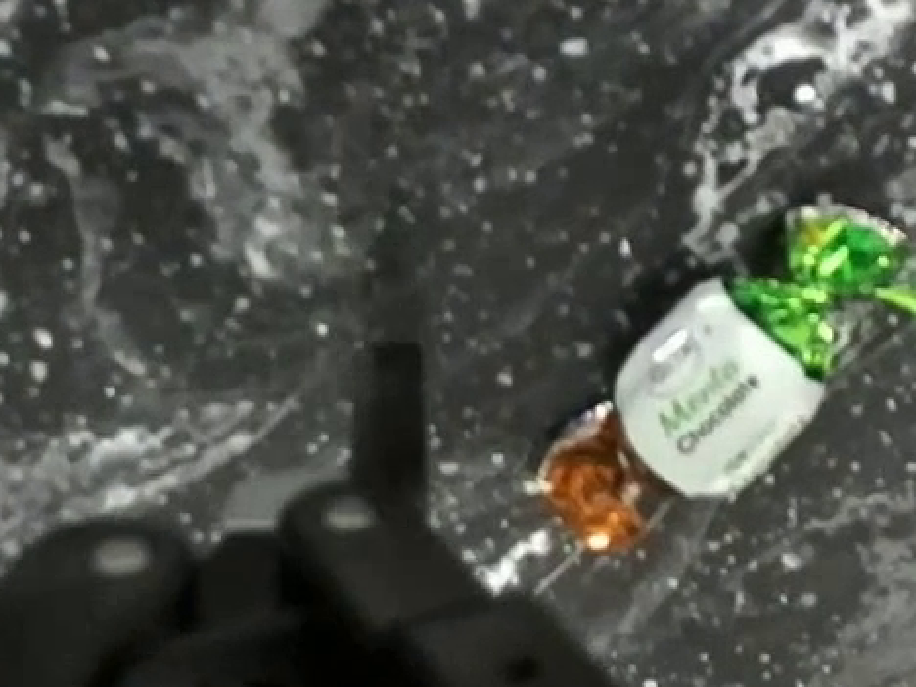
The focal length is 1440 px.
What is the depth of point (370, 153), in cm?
17.0
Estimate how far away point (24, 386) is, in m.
0.18
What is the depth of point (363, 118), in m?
0.17
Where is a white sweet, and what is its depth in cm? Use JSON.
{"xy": [717, 392], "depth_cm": 16.8}
